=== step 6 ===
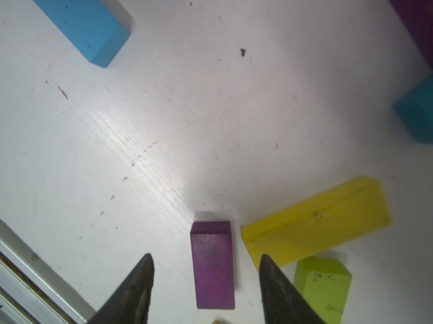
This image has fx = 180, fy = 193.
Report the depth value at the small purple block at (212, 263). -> 12.8 cm
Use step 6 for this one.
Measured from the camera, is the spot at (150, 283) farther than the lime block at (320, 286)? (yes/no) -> no
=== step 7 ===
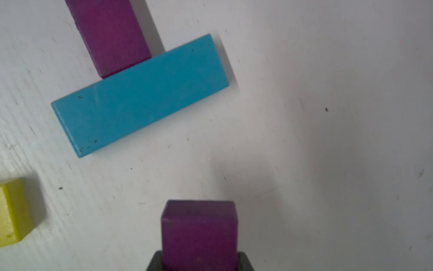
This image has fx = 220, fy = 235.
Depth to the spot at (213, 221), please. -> 8.0 cm
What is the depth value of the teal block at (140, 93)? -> 11.5 cm
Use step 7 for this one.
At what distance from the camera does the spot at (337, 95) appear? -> 17.2 cm
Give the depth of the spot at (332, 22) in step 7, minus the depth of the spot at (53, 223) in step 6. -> 2.7 cm
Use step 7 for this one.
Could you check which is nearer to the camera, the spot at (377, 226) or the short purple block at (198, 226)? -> the short purple block at (198, 226)
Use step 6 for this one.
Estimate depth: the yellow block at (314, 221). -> 12.3 cm
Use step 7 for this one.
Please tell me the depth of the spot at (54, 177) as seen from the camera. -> 11.5 cm
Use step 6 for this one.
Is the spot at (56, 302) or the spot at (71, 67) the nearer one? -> the spot at (71, 67)
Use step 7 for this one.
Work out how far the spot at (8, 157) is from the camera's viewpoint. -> 10.8 cm
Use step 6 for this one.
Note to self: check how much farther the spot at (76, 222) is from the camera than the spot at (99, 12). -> 4.0 cm
